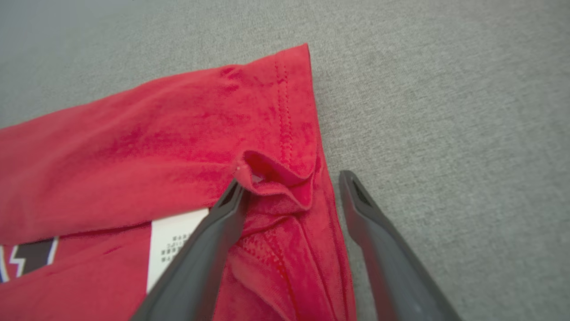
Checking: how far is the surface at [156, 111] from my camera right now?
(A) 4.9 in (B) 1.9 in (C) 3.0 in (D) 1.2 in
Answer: (A)
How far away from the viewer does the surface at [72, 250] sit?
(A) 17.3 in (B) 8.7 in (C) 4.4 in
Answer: (C)
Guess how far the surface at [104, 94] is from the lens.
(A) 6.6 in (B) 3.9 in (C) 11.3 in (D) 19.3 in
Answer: (A)
